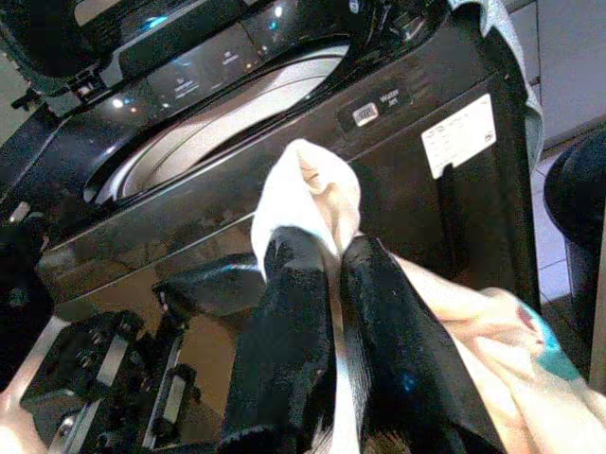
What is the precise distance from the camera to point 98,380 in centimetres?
13.2

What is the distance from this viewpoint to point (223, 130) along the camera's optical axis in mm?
761

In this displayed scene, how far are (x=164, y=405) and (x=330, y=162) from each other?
0.118 metres

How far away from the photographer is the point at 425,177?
1.045ft

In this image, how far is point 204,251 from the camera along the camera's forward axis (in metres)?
0.315

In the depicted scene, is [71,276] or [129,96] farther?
[129,96]

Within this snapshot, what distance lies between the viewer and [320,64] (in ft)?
2.109

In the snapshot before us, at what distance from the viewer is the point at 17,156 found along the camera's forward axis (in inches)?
22.81

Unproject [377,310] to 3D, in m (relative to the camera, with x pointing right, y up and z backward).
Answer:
(0.013, -0.015, -0.066)

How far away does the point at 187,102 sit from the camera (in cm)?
68.7

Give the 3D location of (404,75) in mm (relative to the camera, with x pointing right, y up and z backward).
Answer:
(75, 110, -279)

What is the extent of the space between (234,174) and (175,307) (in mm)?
137

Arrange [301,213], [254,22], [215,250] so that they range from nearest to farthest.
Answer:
1. [301,213]
2. [215,250]
3. [254,22]

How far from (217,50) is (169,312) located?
0.572 m

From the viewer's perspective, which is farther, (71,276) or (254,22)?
(254,22)

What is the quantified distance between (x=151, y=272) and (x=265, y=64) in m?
0.468

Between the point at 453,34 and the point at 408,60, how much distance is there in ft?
0.117

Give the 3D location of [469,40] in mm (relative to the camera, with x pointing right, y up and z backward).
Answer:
(121, 134, -274)

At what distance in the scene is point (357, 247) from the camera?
88 millimetres

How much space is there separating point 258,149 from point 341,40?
0.432 metres

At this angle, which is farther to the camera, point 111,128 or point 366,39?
point 111,128

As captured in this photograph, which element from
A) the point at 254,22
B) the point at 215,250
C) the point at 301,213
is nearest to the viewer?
the point at 301,213

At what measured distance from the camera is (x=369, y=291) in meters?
0.070
